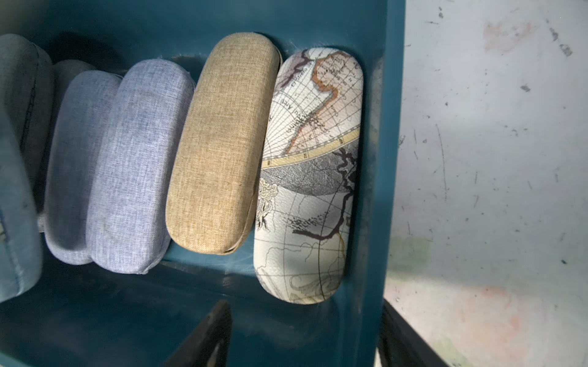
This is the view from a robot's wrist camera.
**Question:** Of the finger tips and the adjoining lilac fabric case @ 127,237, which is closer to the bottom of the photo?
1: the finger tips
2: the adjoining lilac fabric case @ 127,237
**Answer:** 1

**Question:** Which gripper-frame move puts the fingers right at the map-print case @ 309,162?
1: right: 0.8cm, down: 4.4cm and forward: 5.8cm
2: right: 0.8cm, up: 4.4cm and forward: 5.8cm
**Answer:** 2

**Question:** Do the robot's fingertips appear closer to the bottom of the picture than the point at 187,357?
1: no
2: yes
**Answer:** 1

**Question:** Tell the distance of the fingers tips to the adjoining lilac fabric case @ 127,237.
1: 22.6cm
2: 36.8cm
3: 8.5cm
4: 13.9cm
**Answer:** 4

